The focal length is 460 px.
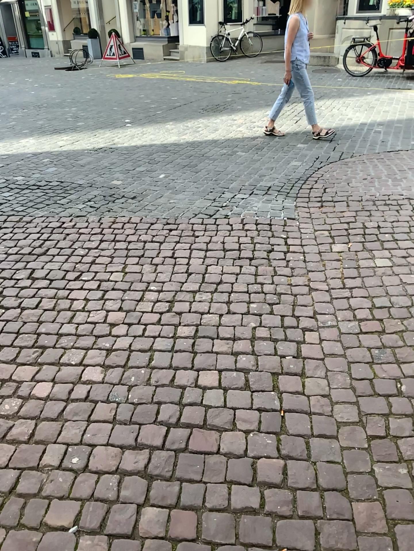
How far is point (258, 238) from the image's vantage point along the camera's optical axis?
3369 mm

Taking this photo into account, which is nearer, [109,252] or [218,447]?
[218,447]

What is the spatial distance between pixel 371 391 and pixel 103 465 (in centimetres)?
113

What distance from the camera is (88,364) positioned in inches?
86.2

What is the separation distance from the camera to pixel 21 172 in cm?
489

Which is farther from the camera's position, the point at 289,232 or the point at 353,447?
the point at 289,232

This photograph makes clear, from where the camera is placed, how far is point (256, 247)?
128 inches

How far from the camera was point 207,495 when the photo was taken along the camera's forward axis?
1.56 m

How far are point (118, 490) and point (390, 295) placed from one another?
1779mm

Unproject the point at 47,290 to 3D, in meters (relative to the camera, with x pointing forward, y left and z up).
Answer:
(2.80, 0.97, -0.13)

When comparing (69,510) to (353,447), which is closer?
(69,510)

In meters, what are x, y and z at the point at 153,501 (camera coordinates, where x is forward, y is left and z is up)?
(1.55, 0.18, -0.79)

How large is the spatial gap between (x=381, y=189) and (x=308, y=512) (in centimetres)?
322

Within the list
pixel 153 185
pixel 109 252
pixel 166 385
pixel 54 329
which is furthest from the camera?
pixel 153 185

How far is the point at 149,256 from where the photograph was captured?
10.4 ft

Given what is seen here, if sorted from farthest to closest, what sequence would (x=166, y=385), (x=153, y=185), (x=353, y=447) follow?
(x=153, y=185) → (x=166, y=385) → (x=353, y=447)

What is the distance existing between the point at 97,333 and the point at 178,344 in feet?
1.48

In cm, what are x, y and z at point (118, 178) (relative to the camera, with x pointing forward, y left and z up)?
(463, 89, 92)

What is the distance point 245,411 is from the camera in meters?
1.89

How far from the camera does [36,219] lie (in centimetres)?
383

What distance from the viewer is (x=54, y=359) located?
2.23 metres

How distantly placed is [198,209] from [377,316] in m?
1.95

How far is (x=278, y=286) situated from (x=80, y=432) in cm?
144
